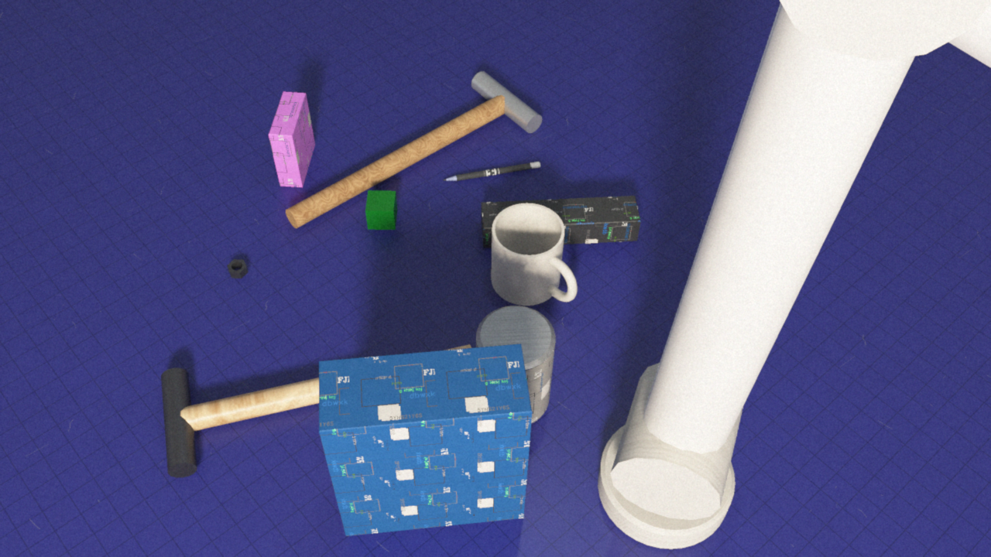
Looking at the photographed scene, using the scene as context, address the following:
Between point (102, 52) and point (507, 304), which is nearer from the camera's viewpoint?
point (507, 304)

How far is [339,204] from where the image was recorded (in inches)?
44.65

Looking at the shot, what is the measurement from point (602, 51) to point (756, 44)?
21.8 centimetres

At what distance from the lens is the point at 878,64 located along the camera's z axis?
0.472 metres

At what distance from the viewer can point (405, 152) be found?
45.86 inches

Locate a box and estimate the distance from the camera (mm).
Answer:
(292, 139), 1099 mm

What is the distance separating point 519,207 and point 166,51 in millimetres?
604

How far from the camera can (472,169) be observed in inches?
46.57

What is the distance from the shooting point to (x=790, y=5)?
0.443 m

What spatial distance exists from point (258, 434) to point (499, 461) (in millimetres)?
278

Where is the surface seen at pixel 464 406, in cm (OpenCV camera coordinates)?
(-2.4, 10.0, 74.9)

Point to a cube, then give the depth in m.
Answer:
[381, 210], 1.095 m

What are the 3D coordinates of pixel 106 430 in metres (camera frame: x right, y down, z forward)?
(-0.383, 0.150, 0.948)

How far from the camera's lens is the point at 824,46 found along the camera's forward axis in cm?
45.3

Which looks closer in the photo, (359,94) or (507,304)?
(507,304)

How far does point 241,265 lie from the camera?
1.077 m

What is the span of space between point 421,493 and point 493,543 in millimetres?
97

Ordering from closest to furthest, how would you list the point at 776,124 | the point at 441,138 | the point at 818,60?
1. the point at 818,60
2. the point at 776,124
3. the point at 441,138

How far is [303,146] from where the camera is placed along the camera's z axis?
3.777ft
